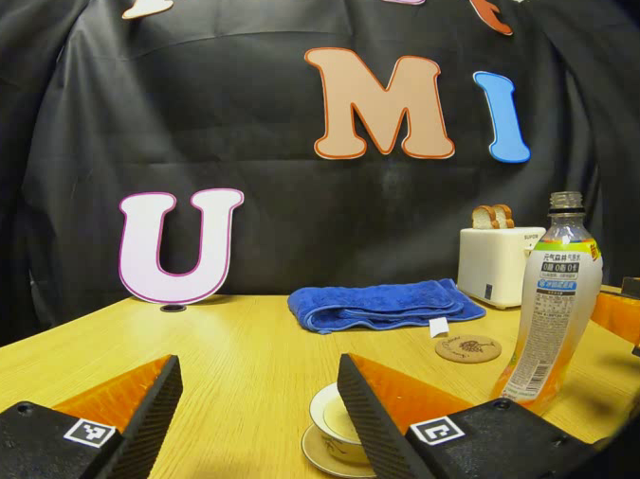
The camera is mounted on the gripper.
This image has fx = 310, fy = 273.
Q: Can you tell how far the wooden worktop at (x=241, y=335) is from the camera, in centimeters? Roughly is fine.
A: That's 42 centimeters.
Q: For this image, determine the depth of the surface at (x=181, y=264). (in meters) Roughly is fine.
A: 0.64 meters from the camera.
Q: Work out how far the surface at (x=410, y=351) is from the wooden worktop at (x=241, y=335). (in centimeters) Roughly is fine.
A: It's about 24 centimeters.
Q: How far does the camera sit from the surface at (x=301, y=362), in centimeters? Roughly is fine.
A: It's 34 centimeters away.
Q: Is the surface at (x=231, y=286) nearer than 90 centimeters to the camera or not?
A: yes
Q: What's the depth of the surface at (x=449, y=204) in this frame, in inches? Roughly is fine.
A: Roughly 26 inches from the viewpoint.
